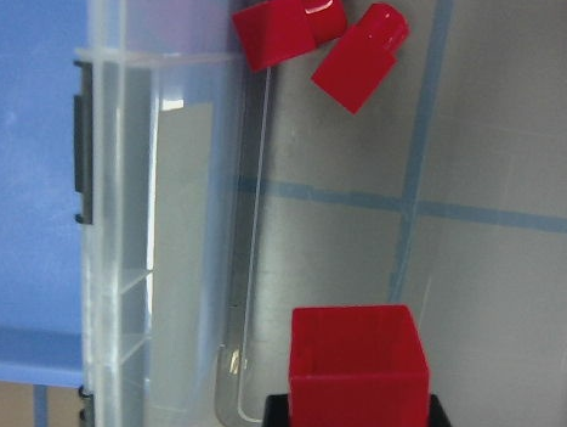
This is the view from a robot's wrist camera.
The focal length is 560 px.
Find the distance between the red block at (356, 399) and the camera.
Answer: 12.9 cm
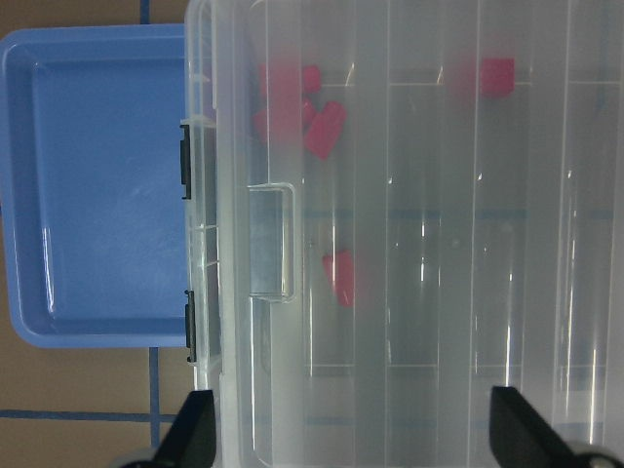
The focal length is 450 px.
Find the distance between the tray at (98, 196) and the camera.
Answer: 49.3 cm
